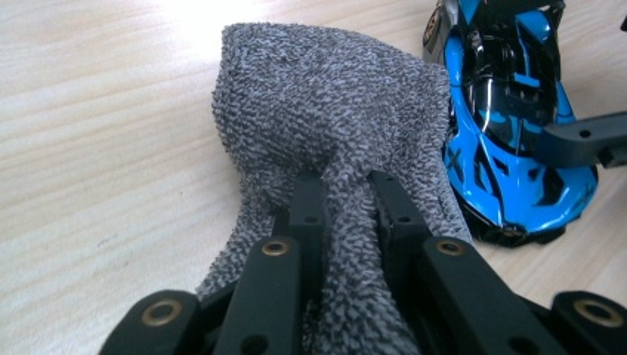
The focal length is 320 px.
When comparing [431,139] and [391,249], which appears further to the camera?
[431,139]

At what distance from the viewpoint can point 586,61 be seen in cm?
21.7

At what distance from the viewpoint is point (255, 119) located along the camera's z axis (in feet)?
0.306

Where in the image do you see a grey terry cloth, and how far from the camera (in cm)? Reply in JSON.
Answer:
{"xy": [326, 111], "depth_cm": 9.2}

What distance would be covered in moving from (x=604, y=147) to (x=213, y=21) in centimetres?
18.3

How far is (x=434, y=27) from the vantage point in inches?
7.00

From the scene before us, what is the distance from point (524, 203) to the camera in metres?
0.126

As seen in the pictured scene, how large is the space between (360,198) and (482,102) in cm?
9.0

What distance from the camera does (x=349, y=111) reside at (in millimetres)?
94

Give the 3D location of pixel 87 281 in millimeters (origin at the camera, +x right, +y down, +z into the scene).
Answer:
(-74, 34, 104)

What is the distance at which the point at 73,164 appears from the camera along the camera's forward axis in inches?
4.81

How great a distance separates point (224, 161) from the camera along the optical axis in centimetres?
13.4

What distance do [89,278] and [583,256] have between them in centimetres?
19.7

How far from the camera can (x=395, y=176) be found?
0.315 feet

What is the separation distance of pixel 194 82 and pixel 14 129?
0.072 m

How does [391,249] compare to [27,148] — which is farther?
[27,148]

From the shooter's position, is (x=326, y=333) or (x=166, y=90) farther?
(x=166, y=90)

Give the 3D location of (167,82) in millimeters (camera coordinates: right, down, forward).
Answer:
(-68, -45, 149)
